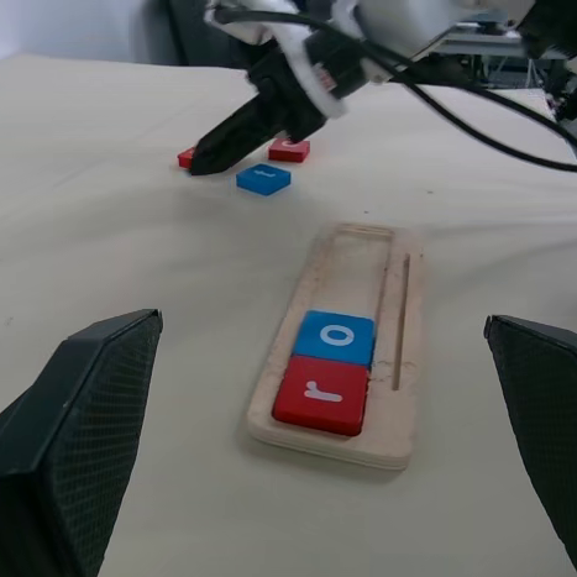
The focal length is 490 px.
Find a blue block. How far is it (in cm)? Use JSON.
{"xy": [330, 336], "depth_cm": 21.7}
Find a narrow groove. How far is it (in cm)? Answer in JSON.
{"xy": [407, 262], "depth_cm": 28.8}
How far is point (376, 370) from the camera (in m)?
0.21
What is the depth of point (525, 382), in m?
0.09
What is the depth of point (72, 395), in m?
0.07
